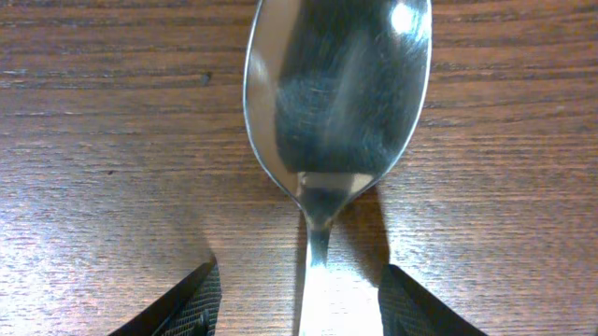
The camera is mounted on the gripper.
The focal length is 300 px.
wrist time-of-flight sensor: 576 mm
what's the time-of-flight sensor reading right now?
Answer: 576 mm
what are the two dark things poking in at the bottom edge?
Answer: the gripper's fingertips
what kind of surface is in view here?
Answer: dark brown wood
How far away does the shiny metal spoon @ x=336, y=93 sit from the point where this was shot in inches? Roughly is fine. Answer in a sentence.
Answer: It's about 3 inches away.
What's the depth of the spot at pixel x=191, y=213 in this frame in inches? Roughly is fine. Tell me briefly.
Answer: 4 inches or so.
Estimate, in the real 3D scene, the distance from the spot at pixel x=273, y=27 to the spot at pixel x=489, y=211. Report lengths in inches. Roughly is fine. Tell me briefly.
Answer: Around 3 inches, point to point.
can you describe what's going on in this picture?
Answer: a shiny metal spoon is lying on a dark brown wooden surface with visible grain. its bowl is toward the top and its handle runs down between two dark gripper fingertips at the bottom edge.
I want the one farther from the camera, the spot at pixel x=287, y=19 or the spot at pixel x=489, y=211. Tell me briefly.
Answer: The spot at pixel x=489, y=211.
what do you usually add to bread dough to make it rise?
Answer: yeast
